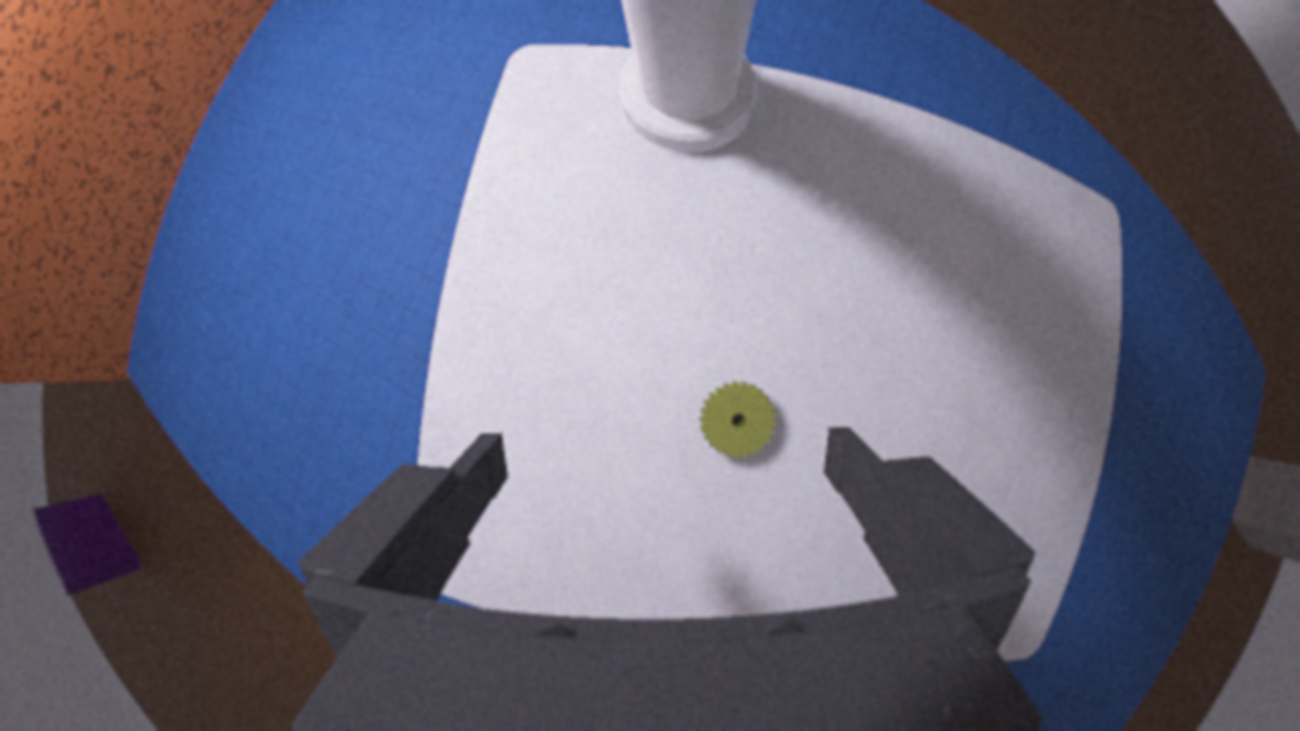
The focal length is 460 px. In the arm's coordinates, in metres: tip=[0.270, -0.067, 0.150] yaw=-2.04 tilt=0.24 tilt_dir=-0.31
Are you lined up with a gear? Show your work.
Gear: at (748, 429)
Going straight down, the gripper lands at: (673, 413)
Error right in the image: about 0.043 m
Error up in the image: about -0.009 m
Image right, in the arm's axes = (cos(yaw), sin(yaw)) = (cos(-2.04), sin(-2.04)) = (-0.452, -0.892)
Image up, in the arm's axes = (-sin(yaw), cos(yaw)) = (0.892, -0.452)
Move = error right * image right + error up * image up = 0.043 * (-0.452, -0.892) + (-0.009) * (0.892, -0.452) = (-0.027, -0.034) m
Goal = tip + move = (0.270, -0.067) + (-0.027, -0.034) = (0.243, -0.101) m
Distance to move = sqrt((-0.027)^2 + (-0.034)^2) = 0.043 m
Lined up (within 0.02 m)? 0.043 >= 0.02, so no
